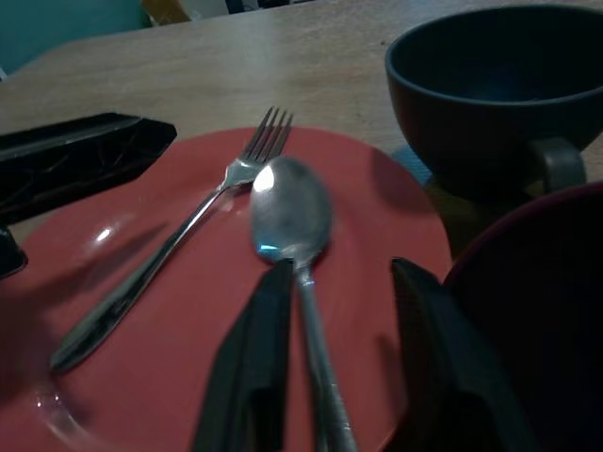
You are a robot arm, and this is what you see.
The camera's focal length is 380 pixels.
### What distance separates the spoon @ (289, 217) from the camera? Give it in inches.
Around 7.4 in.

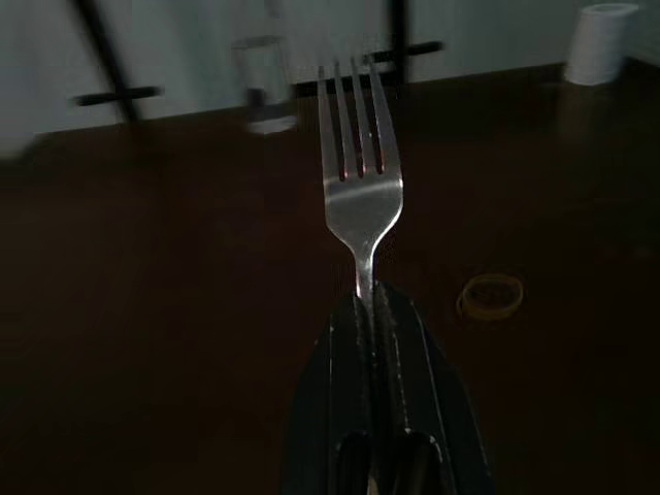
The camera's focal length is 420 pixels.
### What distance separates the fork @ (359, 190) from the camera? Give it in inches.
Around 4.9 in.

